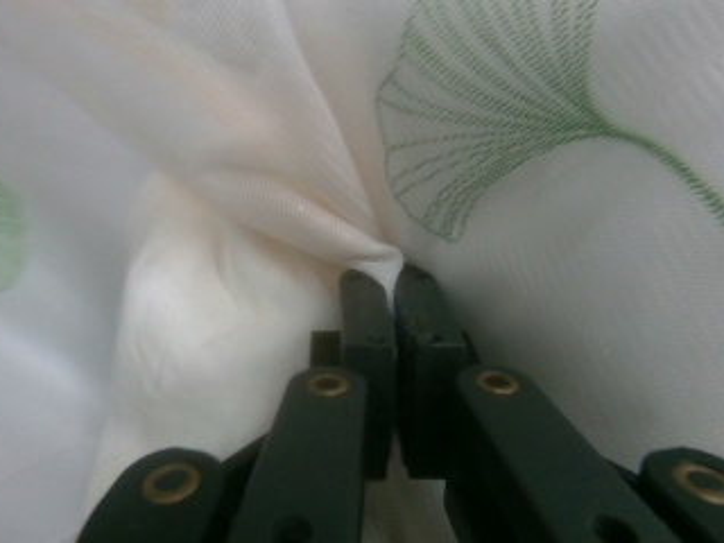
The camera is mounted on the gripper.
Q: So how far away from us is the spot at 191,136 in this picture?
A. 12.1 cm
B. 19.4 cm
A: A
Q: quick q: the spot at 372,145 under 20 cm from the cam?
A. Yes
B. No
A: A
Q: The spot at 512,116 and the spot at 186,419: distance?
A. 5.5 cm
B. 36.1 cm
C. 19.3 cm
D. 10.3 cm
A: D
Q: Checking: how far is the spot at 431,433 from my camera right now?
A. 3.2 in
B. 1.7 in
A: A
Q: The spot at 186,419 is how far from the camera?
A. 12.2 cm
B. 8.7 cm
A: A
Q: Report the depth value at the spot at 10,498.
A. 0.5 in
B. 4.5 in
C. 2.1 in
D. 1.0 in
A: B
